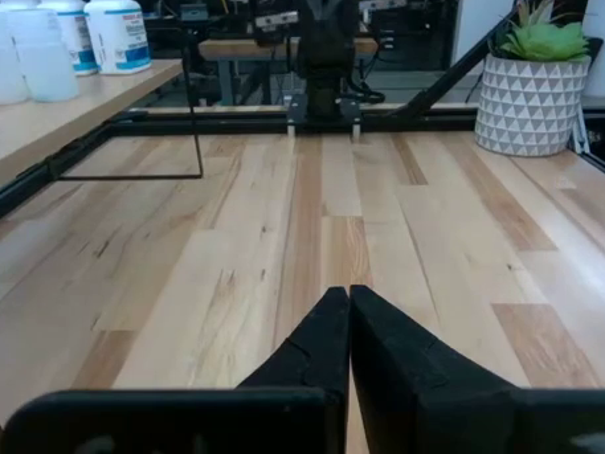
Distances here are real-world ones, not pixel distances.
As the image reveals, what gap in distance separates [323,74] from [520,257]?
435 millimetres

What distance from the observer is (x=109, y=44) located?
0.400 metres

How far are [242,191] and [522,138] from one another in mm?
386

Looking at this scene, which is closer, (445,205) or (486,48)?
(445,205)

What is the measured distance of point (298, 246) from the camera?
41.2 centimetres

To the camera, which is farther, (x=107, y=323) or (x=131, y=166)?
(x=131, y=166)

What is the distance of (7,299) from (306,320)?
1.199 feet

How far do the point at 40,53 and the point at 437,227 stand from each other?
374 millimetres

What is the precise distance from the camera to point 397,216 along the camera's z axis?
459 mm

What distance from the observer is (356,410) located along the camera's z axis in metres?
0.252

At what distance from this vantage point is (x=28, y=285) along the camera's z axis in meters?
0.370

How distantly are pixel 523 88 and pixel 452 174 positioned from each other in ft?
0.488

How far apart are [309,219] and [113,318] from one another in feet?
0.707

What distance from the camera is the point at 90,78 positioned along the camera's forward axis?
404mm

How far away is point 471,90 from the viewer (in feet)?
2.550

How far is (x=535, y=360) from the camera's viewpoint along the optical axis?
279 millimetres

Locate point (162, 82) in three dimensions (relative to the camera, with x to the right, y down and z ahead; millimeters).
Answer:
(-142, -146, 434)

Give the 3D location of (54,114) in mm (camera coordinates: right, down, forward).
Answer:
(-169, -77, 293)

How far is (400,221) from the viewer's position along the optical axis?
44.7 centimetres

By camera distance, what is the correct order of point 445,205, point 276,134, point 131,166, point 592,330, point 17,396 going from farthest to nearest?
1. point 276,134
2. point 131,166
3. point 445,205
4. point 592,330
5. point 17,396

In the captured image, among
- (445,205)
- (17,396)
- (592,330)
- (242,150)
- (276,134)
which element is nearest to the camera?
(17,396)

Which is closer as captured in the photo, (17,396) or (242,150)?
(17,396)

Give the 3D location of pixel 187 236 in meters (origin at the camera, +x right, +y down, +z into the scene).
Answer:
(-0.117, 0.009, 0.436)
